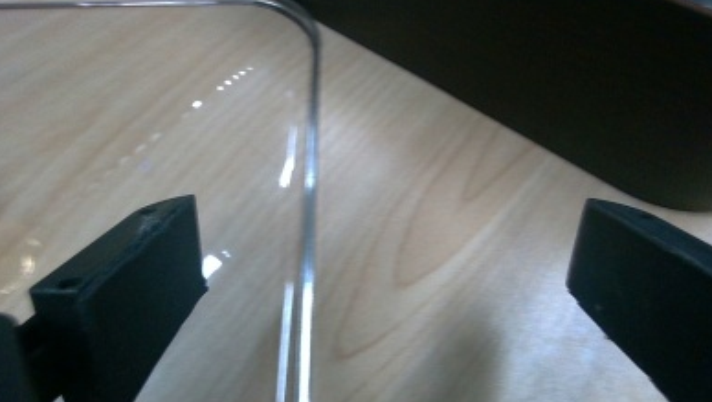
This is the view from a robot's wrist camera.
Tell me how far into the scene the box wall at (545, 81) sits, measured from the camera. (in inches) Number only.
5.0
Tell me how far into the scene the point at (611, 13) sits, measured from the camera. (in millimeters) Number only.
102
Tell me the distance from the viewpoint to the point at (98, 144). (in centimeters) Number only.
15.0
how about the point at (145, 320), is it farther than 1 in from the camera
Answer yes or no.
yes
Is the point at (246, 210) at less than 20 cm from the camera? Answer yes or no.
yes
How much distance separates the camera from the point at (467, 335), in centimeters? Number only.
11.9
